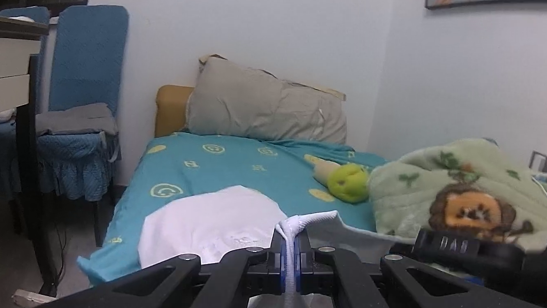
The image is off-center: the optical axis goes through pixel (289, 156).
**Question:** Provide the 3D position vector of the green plush toy in the camera's frame, axes x right, y down, z forward, in cm.
**Answer:** (14.6, 5.7, 80.3)

